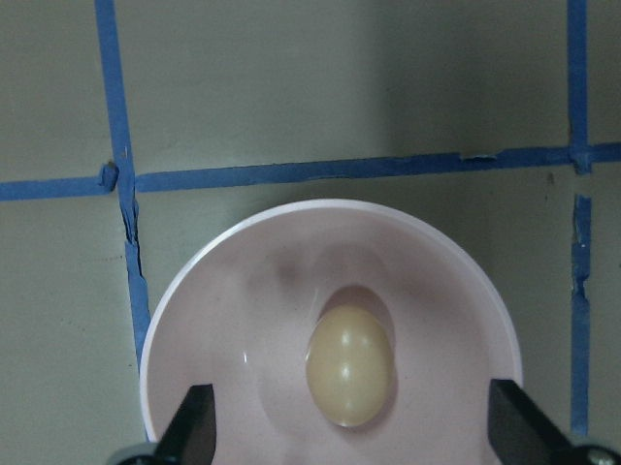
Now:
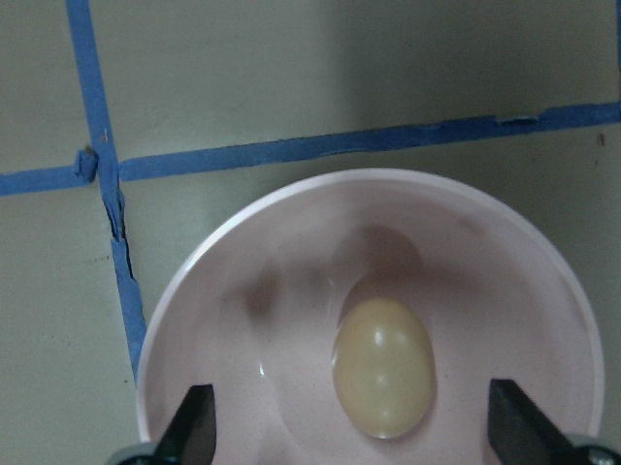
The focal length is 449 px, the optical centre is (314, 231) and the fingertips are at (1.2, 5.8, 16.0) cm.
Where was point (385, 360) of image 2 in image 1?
[349, 359]
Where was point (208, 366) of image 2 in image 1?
[201, 355]
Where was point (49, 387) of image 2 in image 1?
[64, 367]
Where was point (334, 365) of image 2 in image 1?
[307, 361]
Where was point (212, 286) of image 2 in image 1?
[208, 287]
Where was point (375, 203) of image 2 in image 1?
[350, 226]
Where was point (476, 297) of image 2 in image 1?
[434, 309]
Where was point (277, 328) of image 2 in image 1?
[262, 326]
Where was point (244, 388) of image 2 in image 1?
[230, 376]
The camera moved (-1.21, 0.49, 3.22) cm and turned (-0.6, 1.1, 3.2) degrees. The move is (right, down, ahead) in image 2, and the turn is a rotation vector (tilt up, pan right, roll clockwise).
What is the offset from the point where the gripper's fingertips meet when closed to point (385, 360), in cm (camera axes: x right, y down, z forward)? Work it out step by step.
Same point in image 1: (349, 359)
Lens distortion: small
Without the rotation = (349, 359) rotated by (0.6, -1.1, -3.2) degrees = (347, 352)
Disparity in x = 347 - 385 = -38 px
Pixels from centre = 347 - 314 = 33 px
Depth = (focal length * move right - pixels from centre * move ahead) / disparity = (449 * (-1.21) - 33 * 3.22) / (-38) = (-543.29 - 106.26) / (-38) = -649.55 / (-38) = 17.1 cm
Right of the camera = (x - centre x) * depth / focal length = (385 - 314) * 17.1 / 449 = 2.7 cm
Down from the camera = (y - centre y) * depth / focal length = (360 - 231) * 17.1 / 449 = 4.9 cm
From the fingertips = (right, down, depth) - fingertips = (2.7, 4.9, 17.1) - (1.2, 5.8, 16.0) = (1.5, -0.9, 1.1) cm
Would the fingertips close on that exact spot? maybe
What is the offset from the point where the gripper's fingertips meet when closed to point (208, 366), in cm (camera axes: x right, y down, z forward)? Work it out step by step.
Same point in image 1: (201, 355)
Lens distortion: small, but the parallax is too slight for a reliable depth
Depth ~ 18.5 cm
Right of the camera = (x - centre x) * depth / focal length = (208 - 314) * 18.5 / 449 = -4.4 cm
Down from the camera = (y - centre y) * depth / focal length = (366 - 231) * 18.5 / 449 = 5.6 cm
From the fingertips = (right, down, depth) - fingertips = (-4.4, 5.6, 18.5) - (1.2, 5.8, 16.0) = (-5.6, -0.2, 2.5) cm
Would the fingertips close on that exact spot? no
